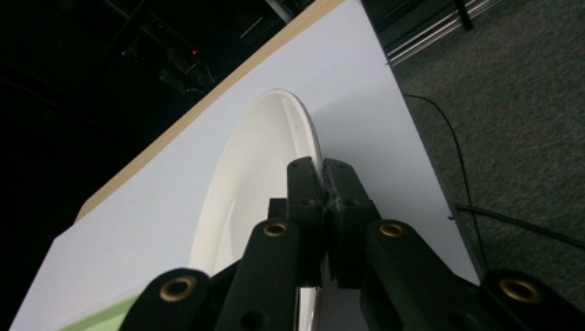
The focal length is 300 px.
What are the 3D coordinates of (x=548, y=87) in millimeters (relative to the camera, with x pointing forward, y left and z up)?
(769, -662, 200)

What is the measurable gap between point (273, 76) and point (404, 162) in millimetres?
196

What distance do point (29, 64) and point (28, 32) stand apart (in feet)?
0.434

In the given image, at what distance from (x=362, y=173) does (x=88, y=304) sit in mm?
396

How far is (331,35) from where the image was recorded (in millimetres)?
287

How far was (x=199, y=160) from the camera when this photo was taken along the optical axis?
352mm

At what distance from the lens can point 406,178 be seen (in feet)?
0.549

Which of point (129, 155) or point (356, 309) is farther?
point (129, 155)

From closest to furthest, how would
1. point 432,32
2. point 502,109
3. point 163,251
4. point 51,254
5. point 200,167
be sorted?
point 163,251, point 200,167, point 51,254, point 502,109, point 432,32

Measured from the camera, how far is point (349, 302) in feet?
0.497

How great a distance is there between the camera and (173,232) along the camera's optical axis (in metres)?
0.314

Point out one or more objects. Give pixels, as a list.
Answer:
- plate (255, 166)

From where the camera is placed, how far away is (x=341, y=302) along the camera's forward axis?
6.09 inches

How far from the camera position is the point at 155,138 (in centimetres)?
168.4

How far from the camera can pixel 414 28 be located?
116.3 cm

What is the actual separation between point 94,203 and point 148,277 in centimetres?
46.6

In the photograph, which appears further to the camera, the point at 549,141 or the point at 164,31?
the point at 164,31

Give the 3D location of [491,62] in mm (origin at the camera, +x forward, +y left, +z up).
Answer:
(905, -608, 311)
